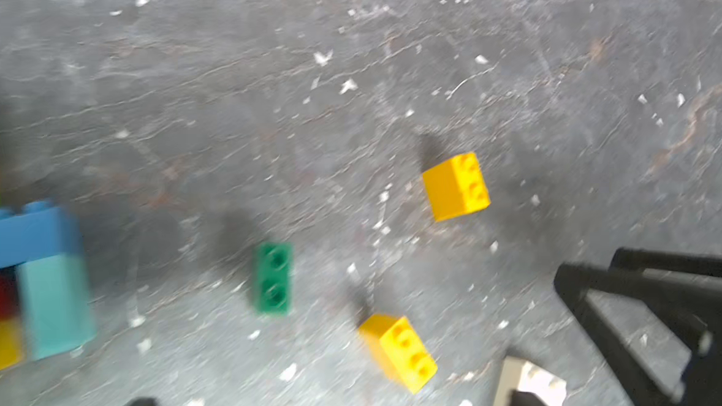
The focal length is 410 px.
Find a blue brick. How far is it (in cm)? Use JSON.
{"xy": [54, 288], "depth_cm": 17.6}
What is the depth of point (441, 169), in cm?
25.1
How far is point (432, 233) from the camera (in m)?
0.268
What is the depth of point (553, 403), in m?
0.245
